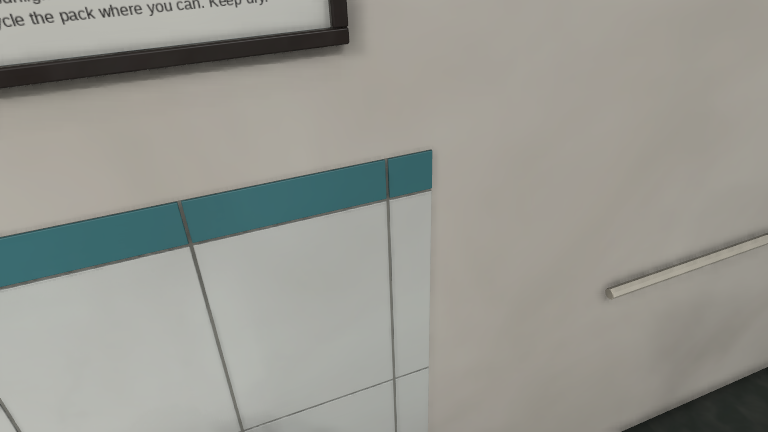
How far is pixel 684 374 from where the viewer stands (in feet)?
3.35

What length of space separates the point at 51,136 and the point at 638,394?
1.03m

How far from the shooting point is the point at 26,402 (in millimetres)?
499

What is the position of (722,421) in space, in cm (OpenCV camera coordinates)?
(68.2, 41.4, 104.2)

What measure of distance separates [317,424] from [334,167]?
0.36 metres

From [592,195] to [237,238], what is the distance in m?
0.45

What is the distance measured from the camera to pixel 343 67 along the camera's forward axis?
462 mm

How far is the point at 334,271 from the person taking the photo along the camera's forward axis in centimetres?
56.4

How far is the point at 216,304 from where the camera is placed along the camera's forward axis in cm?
52.7

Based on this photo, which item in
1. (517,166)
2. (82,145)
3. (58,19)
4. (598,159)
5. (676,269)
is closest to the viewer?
(58,19)

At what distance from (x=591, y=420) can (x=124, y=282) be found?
855 millimetres

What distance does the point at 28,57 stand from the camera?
14.33 inches

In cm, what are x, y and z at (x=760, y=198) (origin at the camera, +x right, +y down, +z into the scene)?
(59.8, -2.8, 82.1)

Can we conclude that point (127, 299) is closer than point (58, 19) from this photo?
No

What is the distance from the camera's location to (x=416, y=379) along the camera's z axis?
0.71m

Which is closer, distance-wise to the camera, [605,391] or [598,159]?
[598,159]

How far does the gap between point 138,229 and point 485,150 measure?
356mm

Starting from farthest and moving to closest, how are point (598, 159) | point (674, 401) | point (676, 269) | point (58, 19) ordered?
1. point (674, 401)
2. point (676, 269)
3. point (598, 159)
4. point (58, 19)

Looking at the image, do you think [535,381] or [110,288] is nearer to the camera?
[110,288]

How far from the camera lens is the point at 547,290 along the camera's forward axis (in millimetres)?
727

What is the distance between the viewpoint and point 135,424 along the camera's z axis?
22.10 inches

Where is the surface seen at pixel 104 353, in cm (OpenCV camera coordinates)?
(-27.3, 13.4, 50.6)

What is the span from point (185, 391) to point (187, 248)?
183 mm
